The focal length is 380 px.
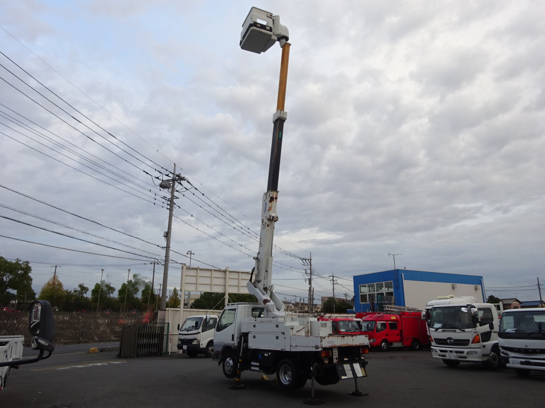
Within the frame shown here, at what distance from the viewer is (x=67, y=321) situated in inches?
1515

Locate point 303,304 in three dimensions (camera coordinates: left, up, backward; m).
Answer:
(-4.72, -15.15, -57.84)

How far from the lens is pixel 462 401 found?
27.3ft

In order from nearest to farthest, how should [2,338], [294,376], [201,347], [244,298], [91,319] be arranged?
[2,338] < [294,376] < [201,347] < [91,319] < [244,298]

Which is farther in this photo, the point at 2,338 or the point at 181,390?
the point at 181,390

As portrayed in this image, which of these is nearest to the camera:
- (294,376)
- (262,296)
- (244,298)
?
(294,376)

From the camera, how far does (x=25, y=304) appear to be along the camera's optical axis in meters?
38.8

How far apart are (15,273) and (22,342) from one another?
2064 inches

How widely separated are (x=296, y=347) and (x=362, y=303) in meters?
39.4

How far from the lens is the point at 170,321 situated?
2258 cm

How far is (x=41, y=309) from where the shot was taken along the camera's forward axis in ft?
13.1

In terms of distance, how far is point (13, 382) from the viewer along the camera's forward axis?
11250mm

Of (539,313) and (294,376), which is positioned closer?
(294,376)

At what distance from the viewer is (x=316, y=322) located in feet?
29.4

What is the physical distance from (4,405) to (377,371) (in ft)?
35.9

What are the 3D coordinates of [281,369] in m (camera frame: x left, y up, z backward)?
(-0.22, -4.07, -9.41)

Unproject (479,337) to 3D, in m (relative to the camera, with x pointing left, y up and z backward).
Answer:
(-7.14, -4.61, -13.22)

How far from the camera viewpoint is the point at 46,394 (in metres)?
9.22

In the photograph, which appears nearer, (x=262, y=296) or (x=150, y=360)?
(x=262, y=296)

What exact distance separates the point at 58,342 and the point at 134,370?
25.7 m

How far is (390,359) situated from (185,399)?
40.2 feet

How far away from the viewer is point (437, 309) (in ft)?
48.2

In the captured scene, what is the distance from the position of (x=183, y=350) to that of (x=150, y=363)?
10.2ft
